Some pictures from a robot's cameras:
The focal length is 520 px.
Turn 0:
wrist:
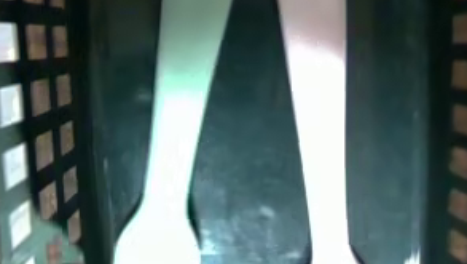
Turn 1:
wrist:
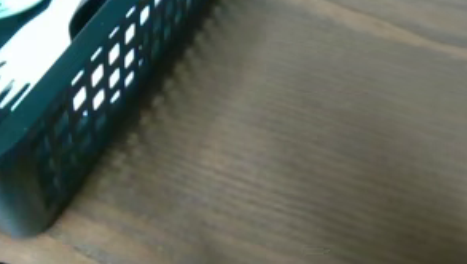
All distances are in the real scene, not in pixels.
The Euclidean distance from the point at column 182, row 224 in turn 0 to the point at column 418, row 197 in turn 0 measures 7 cm.
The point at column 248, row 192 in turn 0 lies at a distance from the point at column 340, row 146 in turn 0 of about 3 cm.
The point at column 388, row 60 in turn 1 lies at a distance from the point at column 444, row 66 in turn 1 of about 3 cm.
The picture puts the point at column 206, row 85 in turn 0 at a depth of 16 cm.
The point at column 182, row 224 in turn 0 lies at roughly 16 cm from the camera.
